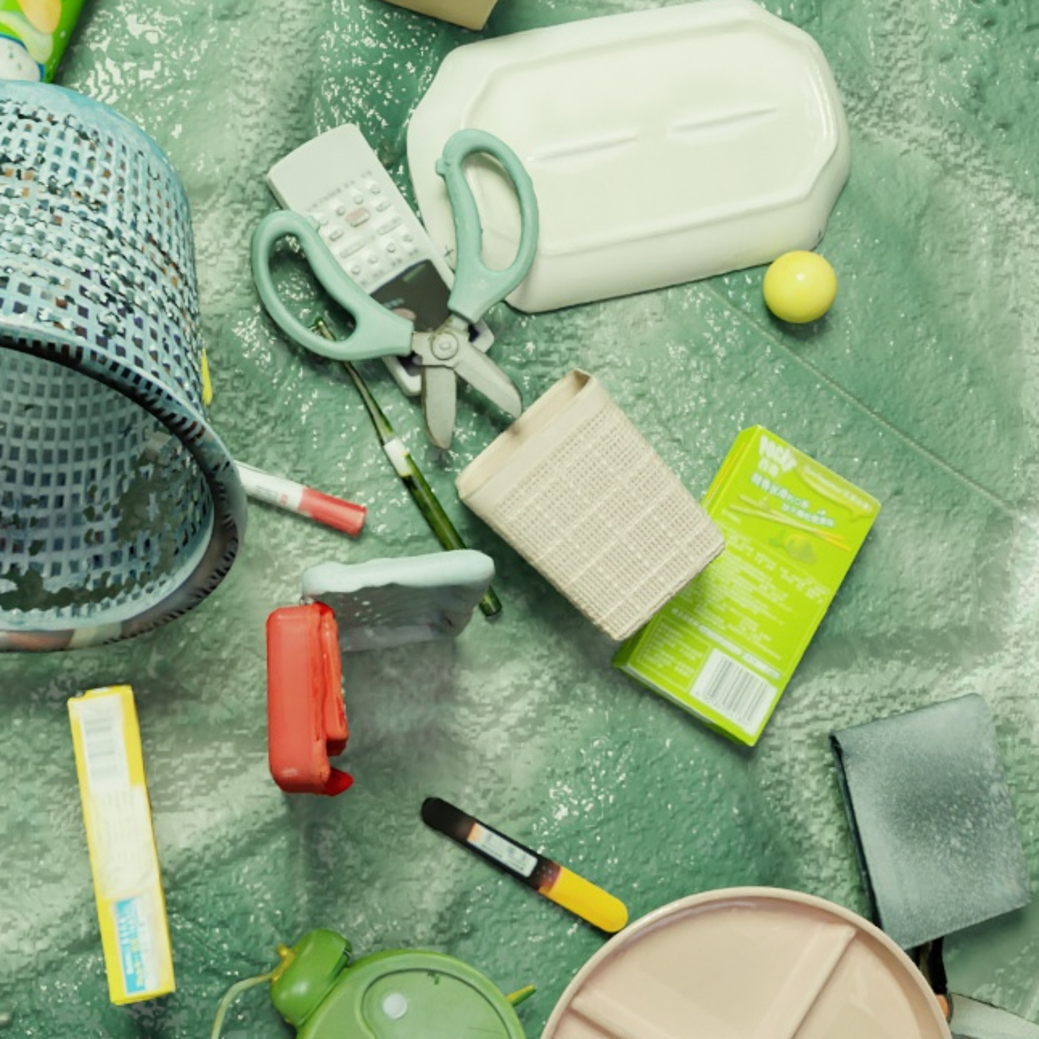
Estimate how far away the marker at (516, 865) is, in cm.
77.8
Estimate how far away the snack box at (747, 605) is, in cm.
81.1
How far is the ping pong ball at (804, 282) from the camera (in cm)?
83.0
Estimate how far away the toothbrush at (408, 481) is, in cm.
79.2
